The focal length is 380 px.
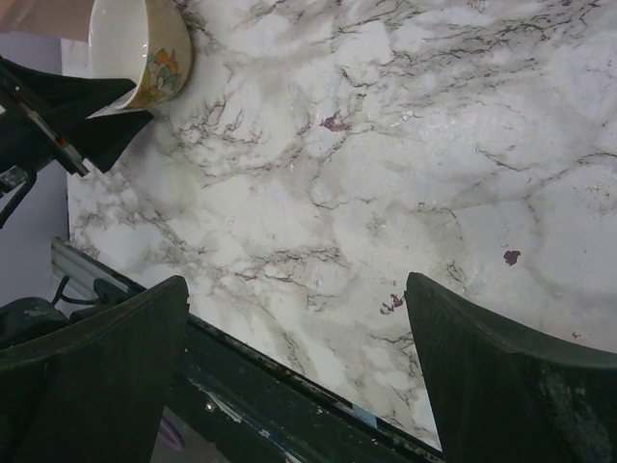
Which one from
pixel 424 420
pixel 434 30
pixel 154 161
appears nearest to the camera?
pixel 434 30

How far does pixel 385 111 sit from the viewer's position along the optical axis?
249 mm

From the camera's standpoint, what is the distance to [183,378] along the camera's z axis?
0.440 metres

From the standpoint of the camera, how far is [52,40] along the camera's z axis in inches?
23.90

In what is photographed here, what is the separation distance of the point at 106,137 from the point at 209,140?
0.116m

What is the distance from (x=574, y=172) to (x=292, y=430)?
0.296 metres

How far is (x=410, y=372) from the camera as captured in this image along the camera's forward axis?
25.8 cm

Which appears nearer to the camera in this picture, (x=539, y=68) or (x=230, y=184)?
(x=539, y=68)

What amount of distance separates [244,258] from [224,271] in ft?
0.114

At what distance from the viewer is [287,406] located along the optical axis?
338mm

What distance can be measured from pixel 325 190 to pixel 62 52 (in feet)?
1.753

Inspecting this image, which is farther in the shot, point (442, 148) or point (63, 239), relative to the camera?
point (63, 239)

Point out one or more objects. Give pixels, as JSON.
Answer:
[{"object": "bowl", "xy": [145, 43]}]

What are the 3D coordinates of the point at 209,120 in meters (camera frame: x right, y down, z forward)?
(-0.097, -0.109, 0.362)

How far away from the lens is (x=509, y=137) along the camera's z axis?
20.5 cm

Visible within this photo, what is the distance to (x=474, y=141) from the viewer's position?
0.216 m

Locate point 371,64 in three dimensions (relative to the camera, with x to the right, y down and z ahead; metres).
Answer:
(0.040, -0.113, 0.250)

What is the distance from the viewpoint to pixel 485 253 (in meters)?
0.219
